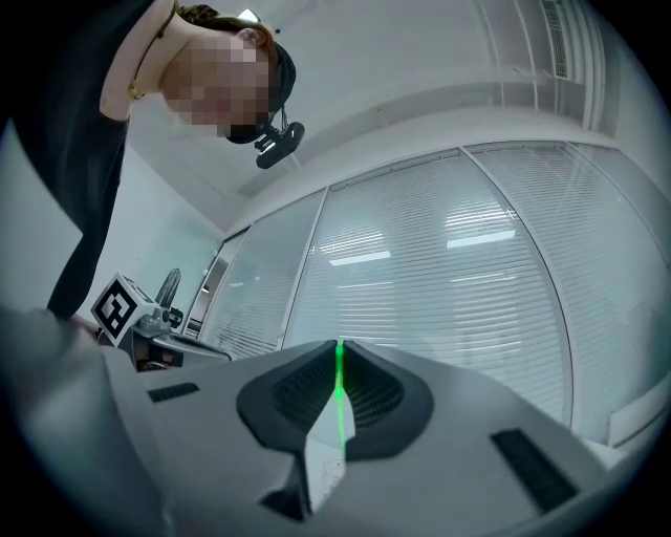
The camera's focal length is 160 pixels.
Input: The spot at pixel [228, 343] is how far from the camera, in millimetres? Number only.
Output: 826
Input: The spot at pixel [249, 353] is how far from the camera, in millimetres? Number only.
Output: 721
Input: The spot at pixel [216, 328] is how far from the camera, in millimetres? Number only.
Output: 964
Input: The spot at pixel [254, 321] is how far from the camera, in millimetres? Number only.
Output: 827
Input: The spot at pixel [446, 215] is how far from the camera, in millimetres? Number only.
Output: 644
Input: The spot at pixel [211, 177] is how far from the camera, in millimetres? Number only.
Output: 2014
